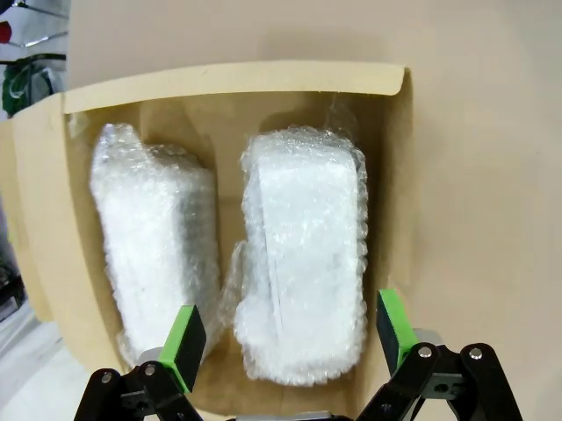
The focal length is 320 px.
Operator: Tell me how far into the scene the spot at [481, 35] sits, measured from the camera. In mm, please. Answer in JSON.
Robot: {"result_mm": 172}
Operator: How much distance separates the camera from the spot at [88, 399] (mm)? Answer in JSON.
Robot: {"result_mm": 73}
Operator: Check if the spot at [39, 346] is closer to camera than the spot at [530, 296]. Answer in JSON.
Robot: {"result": false}
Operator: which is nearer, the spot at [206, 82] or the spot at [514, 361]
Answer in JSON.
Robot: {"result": "spot at [206, 82]"}
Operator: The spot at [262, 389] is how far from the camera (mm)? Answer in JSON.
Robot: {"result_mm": 235}
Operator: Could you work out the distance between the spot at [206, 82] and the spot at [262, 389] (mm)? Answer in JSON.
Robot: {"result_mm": 228}
